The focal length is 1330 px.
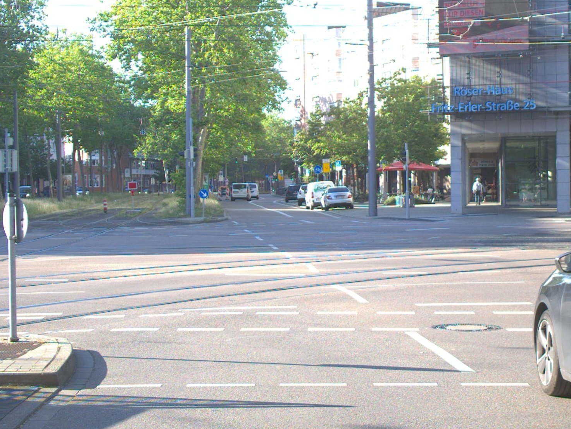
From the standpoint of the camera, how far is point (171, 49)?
67.6 m

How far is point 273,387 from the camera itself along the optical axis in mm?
10299

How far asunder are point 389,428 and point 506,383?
232 centimetres

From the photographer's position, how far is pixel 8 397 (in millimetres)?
9742

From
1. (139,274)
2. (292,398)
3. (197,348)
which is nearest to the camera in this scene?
(292,398)

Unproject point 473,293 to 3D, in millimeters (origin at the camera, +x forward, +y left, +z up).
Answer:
(18635, -2642, -1107)

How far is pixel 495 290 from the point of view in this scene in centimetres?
1910

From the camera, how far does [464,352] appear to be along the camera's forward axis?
1231 cm

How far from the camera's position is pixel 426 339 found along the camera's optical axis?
1343 centimetres

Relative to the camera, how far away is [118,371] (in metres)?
11.2

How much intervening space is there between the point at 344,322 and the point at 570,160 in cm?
4915

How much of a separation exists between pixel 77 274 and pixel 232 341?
11320 millimetres

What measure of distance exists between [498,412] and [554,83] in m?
55.3

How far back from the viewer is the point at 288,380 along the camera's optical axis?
416 inches

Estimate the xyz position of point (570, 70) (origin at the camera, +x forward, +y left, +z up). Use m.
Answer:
(62.32, -13.42, 6.72)

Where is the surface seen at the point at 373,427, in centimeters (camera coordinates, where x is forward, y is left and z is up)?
(857, -57, -136)

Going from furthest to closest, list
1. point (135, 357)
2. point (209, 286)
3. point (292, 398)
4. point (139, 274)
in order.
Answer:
1. point (139, 274)
2. point (209, 286)
3. point (135, 357)
4. point (292, 398)

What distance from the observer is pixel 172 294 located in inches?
763

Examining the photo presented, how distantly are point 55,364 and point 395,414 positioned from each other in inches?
122

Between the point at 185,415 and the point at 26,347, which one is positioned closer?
the point at 185,415

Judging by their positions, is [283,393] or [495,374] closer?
[283,393]

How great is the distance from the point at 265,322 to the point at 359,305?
90.0 inches
